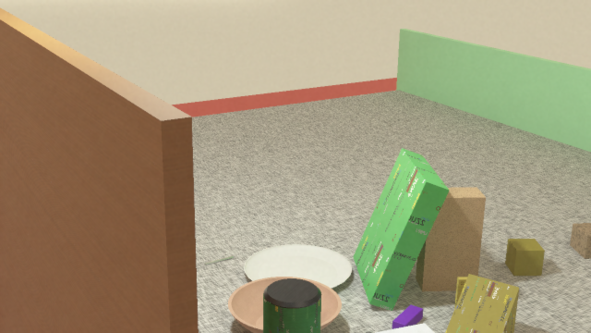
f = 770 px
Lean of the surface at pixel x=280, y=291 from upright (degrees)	90
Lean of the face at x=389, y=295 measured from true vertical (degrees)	0
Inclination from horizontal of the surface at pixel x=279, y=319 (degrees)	90
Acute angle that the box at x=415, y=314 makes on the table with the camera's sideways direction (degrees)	56
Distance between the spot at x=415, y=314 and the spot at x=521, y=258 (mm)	238
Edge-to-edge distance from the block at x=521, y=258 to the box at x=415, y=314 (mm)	208
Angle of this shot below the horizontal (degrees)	19
